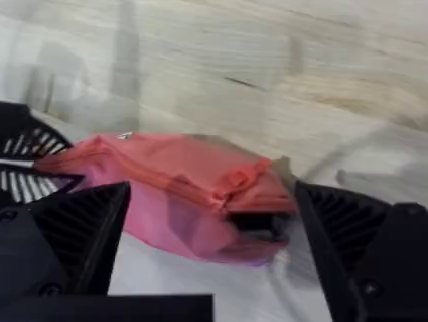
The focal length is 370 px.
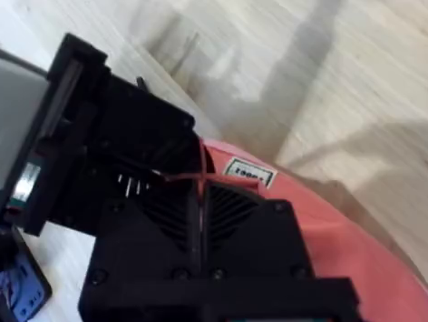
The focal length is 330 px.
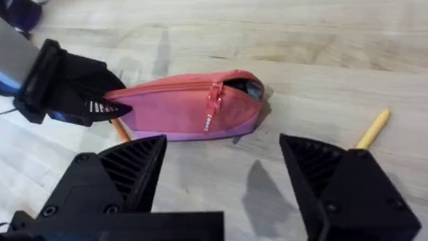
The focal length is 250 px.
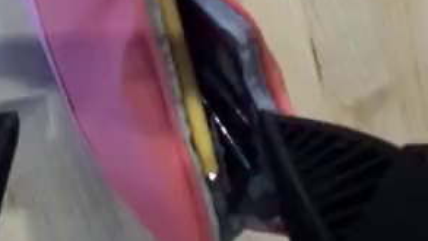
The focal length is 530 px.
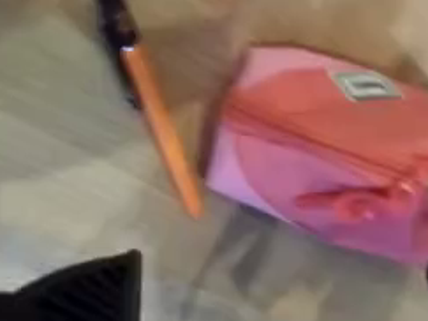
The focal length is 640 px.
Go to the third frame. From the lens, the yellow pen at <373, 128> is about 11 in away.
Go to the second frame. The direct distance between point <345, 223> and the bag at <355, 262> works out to 1 in.
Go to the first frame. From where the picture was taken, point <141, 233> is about 12 in away.
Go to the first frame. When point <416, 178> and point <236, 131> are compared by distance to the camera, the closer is point <416, 178>.
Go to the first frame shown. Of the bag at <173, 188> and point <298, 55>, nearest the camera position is the bag at <173, 188>.
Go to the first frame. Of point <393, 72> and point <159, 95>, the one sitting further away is point <159, 95>.
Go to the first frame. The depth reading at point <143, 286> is 14 in.
